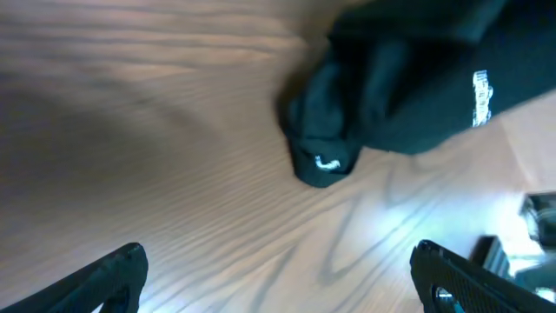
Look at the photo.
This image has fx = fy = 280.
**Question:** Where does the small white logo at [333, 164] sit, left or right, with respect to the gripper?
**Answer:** right

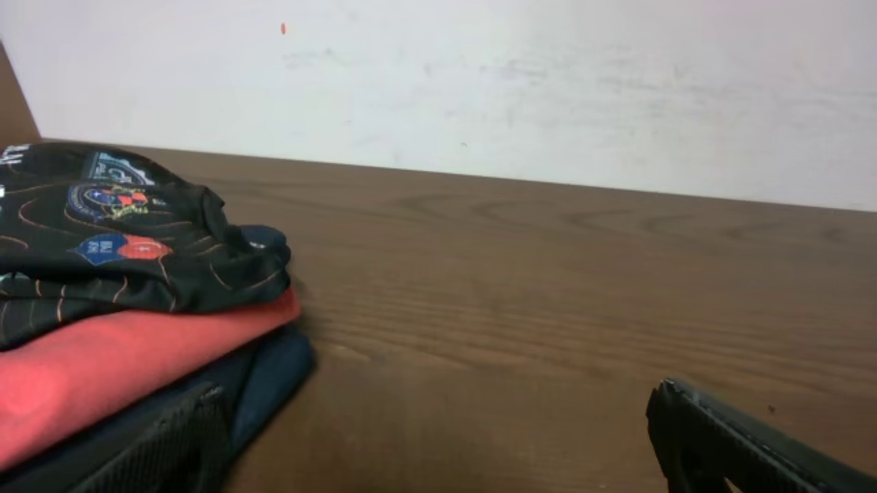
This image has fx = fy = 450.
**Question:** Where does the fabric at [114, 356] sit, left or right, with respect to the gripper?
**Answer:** left

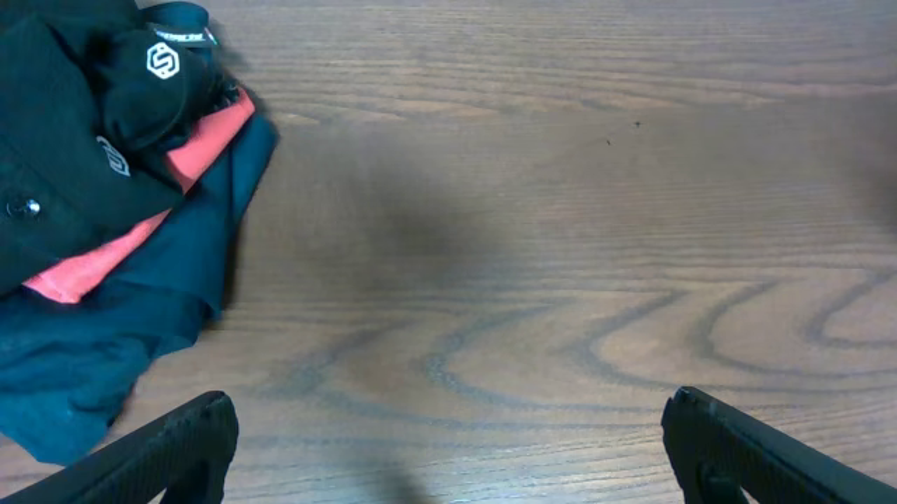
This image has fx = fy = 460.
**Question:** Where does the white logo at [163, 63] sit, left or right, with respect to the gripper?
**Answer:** left

